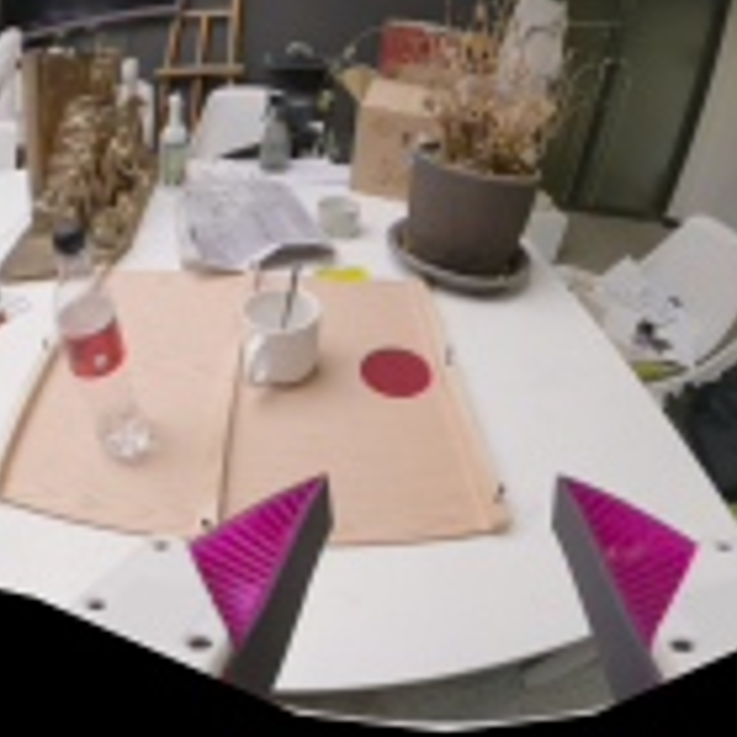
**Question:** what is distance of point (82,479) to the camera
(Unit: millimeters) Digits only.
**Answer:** 406

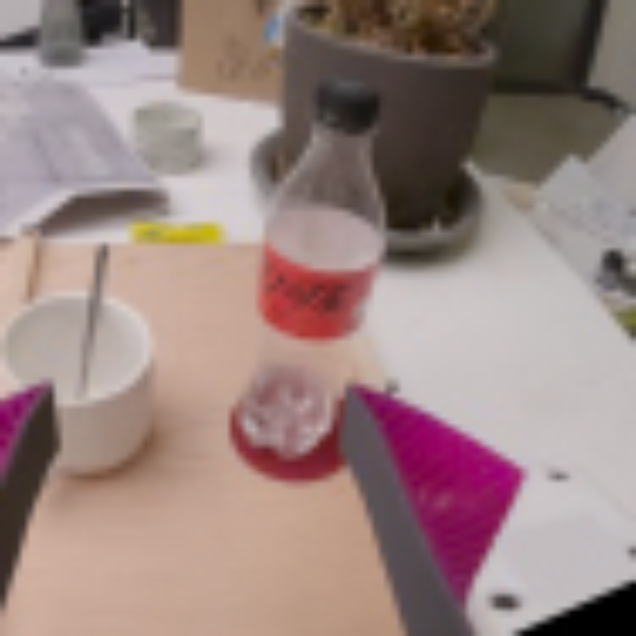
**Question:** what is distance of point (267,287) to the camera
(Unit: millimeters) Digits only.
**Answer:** 311

